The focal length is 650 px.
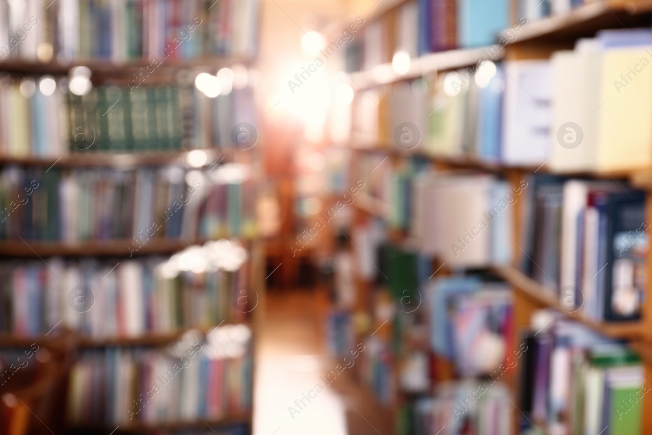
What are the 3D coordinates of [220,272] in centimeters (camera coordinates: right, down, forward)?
(-49, 26, 299)

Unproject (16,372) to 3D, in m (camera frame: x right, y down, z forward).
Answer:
(-1.15, 0.57, 2.40)

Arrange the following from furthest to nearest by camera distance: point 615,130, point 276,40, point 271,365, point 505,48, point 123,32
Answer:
point 276,40 > point 271,365 > point 123,32 > point 505,48 > point 615,130

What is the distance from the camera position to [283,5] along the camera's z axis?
6.43 m

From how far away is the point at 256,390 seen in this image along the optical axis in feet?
13.5

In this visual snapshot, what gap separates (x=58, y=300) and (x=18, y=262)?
0.29 meters

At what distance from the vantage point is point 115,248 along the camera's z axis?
2.92 metres

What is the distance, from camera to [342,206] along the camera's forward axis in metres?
4.80

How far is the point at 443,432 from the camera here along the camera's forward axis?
257 centimetres

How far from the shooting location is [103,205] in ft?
9.45

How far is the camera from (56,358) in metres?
2.05

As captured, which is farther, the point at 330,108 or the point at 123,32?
the point at 330,108

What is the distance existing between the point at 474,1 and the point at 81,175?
6.07 ft

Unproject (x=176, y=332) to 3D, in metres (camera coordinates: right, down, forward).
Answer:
(-0.69, 0.53, 2.98)

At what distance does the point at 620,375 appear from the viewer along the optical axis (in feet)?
5.03

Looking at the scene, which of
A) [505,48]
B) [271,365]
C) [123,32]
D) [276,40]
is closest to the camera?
[505,48]

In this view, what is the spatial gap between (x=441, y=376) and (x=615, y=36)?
1905 millimetres

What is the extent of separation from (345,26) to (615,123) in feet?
10.4

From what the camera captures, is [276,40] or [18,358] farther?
[276,40]

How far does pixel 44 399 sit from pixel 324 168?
359 centimetres

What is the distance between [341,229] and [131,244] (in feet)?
7.33

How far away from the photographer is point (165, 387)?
9.76ft

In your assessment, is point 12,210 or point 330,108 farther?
point 330,108
